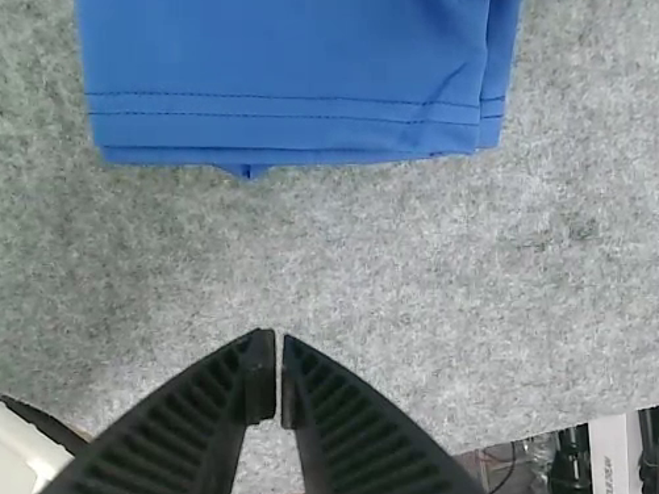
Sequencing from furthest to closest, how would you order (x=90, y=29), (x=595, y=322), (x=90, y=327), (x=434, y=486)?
1. (x=595, y=322)
2. (x=90, y=327)
3. (x=90, y=29)
4. (x=434, y=486)

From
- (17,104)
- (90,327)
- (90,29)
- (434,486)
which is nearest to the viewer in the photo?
(434,486)

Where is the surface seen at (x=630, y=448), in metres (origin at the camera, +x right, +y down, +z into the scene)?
(0.536, 0.360, 1.067)

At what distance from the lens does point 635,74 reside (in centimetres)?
24.7

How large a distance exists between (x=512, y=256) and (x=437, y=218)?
0.040 m

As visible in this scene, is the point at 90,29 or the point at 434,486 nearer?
the point at 434,486

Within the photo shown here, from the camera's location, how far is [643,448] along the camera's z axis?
1.072 meters

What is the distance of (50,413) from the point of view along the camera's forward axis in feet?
0.830

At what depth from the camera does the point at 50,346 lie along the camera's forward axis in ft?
0.804

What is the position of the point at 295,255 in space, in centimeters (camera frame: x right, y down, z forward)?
(-1.4, 0.4, 24.9)

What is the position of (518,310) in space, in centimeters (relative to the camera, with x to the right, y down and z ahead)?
(8.7, 2.9, 27.4)

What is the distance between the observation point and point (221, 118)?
199mm

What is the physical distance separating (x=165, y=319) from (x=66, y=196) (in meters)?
0.063

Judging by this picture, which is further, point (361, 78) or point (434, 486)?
point (361, 78)

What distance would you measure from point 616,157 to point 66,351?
0.247 m

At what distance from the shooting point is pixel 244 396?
116 mm

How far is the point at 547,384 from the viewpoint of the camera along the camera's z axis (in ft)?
0.949

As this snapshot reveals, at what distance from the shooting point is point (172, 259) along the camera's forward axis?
24.1 centimetres

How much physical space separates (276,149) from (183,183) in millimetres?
49

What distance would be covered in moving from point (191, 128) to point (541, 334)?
0.608 feet

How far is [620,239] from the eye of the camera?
0.270m

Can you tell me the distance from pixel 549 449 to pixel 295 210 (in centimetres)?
117.2

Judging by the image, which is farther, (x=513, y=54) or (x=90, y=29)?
(x=513, y=54)
